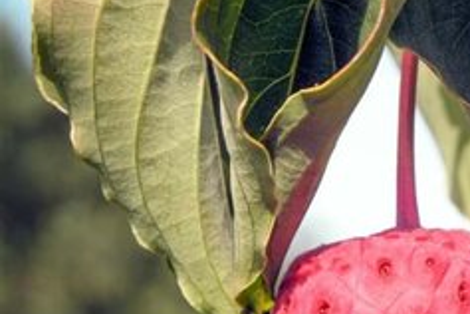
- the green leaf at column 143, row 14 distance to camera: 10 inches
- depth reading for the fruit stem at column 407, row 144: 11 inches
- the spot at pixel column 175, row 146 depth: 10 inches
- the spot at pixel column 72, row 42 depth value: 10 inches
